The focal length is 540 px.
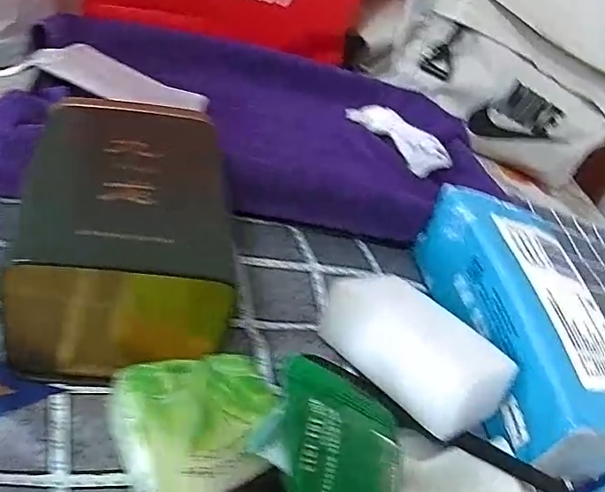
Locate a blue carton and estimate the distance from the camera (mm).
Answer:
(542, 348), 232 mm

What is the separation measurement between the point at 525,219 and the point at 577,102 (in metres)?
0.332

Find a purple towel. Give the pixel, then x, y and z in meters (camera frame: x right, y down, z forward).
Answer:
(277,127), at (-0.015, -0.090, 0.405)

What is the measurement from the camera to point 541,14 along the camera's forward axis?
1.699 ft

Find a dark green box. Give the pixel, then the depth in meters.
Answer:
(127,242), 0.168 meters

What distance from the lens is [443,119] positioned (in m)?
0.478

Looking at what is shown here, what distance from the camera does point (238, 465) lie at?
0.161 meters

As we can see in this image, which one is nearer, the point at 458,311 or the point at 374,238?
the point at 458,311

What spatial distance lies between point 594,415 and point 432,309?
0.090 m

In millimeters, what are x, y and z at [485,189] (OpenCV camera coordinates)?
(145, -52, 416)

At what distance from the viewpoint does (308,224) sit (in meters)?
0.319

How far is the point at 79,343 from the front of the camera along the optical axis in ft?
0.578

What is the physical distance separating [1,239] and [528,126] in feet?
1.676

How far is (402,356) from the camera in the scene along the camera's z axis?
0.713 feet

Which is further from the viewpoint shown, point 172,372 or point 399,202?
point 399,202

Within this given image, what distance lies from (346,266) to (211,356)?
134 mm

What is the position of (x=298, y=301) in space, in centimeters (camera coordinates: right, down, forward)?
(-0.2, 2.8, 27.0)

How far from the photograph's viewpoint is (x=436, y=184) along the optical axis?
1.403 ft

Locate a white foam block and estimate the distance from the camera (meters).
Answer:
(419, 357), 0.213 meters

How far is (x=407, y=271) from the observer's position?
1.078ft

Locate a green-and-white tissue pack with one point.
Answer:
(189,454)

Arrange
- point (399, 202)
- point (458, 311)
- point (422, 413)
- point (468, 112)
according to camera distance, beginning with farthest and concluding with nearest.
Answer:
point (468, 112)
point (399, 202)
point (458, 311)
point (422, 413)
